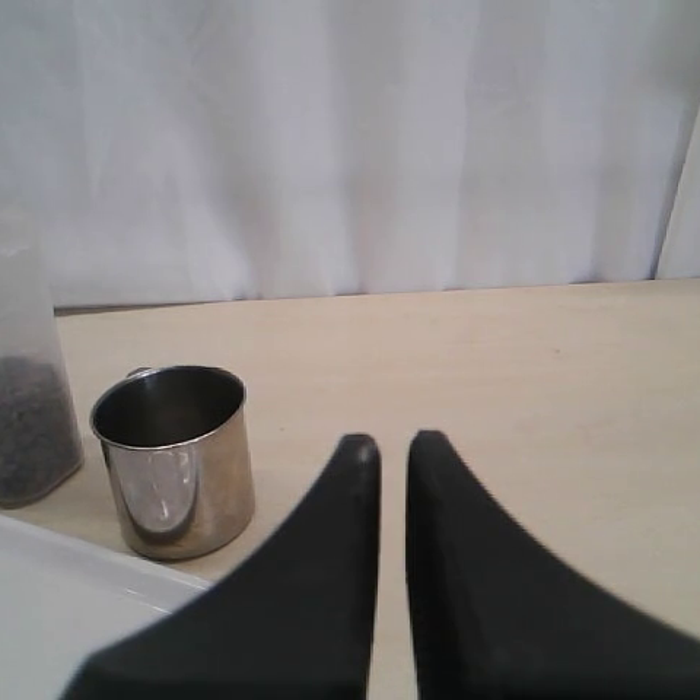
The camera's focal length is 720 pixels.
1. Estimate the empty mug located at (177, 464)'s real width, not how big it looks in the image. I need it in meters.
0.077 m.
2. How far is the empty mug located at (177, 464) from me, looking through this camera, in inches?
14.7 in.
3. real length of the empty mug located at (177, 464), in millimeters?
110 mm.
